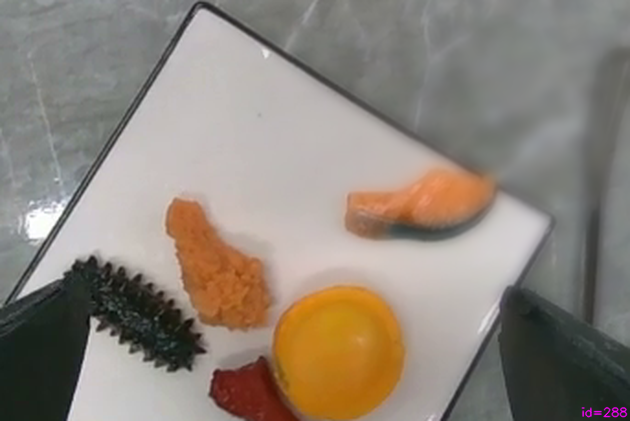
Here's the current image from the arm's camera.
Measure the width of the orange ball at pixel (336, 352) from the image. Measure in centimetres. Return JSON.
{"result_cm": 6.3}

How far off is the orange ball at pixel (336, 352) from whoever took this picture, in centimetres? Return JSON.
{"result_cm": 33.8}

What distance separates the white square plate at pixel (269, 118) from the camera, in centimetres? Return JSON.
{"result_cm": 36.6}

